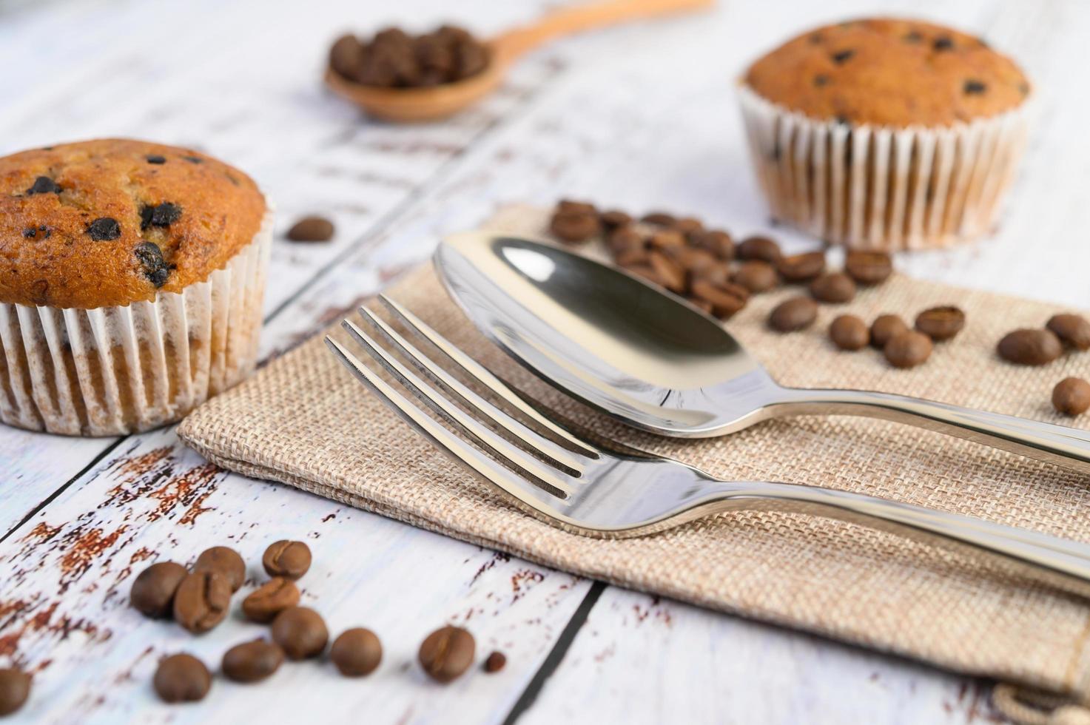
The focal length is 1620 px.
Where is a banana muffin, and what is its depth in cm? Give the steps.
Position in the image: (885, 132)
Edge pixels: (746, 123), (1023, 138)
Size in pixels = √((1023 − 746)² + (138 − 123)²) = 277 px
True size ≈ 6.4 cm
Depth = focal length × true size / size in pixels = 1620 × 6.4 / 277 = 37.4 cm
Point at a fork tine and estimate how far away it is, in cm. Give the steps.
Position in the image: (446, 436)
Edge pixels: (326, 345), (555, 515)
Size in pixels = √((555 − 326)² + (515 − 345)²) = 285 px
True size ≈ 5.0 cm
Depth = focal length × true size / size in pixels = 1620 × 5.0 / 285 = 28.4 cm
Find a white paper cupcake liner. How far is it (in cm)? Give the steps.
Position in the image: (883, 174)
Edge pixels: (755, 166), (1009, 183)
Size in pixels = √((1009 − 755)² + (183 − 166)²) = 255 px
True size ≈ 5.9 cm
Depth = focal length × true size / size in pixels = 1620 × 5.9 / 255 = 37.5 cm
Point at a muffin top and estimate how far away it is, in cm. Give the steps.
Position in the image: (889, 75)
Edge pixels: (747, 71), (1028, 82)
Size in pixels = √((1028 − 747)² + (82 − 71)²) = 281 px
True size ≈ 6.5 cm
Depth = focal length × true size / size in pixels = 1620 × 6.5 / 281 = 37.5 cm
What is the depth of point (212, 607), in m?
0.267
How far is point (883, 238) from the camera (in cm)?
38.1
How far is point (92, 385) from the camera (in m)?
0.304
